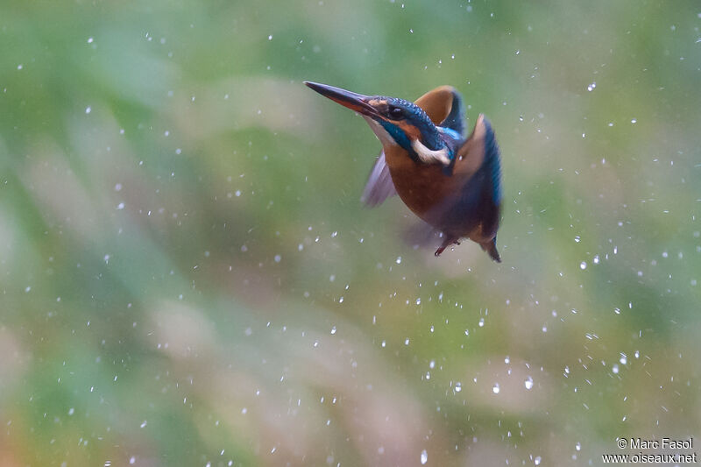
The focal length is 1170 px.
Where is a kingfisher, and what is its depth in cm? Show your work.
Location: (432, 162)
Endpoints: (309, 81), (500, 260)
Size in pixels = √((500 - 309)² + (260 - 81)²) = 262 px
Physical size ≈ 14.0 cm
Distance from the camera = focal length × physical size / size in pixels = 1170 × 14.0 / 262 = 62.5 cm
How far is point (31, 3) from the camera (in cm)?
86.3
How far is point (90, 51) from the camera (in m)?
0.867
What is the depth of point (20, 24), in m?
0.847
